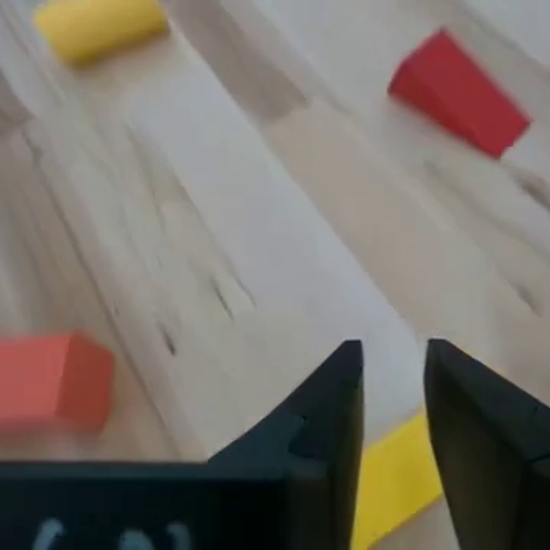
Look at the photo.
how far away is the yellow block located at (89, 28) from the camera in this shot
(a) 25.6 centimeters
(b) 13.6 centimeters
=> a
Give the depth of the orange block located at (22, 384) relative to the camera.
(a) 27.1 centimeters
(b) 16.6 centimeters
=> b
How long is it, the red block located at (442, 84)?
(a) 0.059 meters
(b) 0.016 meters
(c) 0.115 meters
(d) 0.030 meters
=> a
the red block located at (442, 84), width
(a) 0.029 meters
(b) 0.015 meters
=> a
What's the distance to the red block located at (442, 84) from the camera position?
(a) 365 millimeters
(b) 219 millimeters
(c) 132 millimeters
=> b
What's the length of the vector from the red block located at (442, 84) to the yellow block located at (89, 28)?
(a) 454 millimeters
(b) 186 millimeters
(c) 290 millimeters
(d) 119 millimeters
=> b
